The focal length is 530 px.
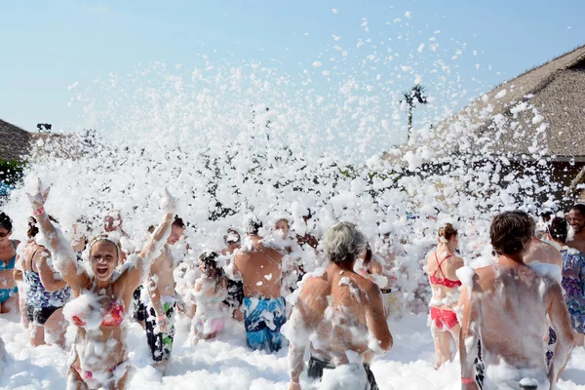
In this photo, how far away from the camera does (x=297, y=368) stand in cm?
295

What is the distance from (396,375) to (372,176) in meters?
6.57

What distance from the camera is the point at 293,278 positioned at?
634 cm

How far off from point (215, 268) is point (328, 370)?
3377mm

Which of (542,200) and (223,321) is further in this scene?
(542,200)

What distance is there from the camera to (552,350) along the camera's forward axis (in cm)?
429

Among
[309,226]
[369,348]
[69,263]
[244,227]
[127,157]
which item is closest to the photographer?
[369,348]

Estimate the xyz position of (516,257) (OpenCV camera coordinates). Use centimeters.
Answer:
(112, 32, 268)

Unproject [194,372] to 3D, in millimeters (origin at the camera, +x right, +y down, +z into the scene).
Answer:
(-930, 1689, 5051)

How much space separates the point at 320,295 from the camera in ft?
9.34

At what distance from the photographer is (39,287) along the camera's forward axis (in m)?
5.35

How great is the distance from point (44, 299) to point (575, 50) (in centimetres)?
1929

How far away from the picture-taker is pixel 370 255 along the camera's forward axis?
594 cm

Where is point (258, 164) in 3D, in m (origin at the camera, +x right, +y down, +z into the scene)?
(-0.63, -0.57, 9.95)

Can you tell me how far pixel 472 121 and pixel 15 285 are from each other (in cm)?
1259

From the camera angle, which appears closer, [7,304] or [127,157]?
[7,304]

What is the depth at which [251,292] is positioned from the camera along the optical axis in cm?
583

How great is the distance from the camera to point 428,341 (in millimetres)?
6039

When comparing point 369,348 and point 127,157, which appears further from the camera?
point 127,157

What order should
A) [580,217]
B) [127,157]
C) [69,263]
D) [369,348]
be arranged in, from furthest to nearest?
[127,157]
[580,217]
[69,263]
[369,348]

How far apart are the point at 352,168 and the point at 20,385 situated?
20.4 feet

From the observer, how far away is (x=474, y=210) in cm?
1053

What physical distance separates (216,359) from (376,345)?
3.21m
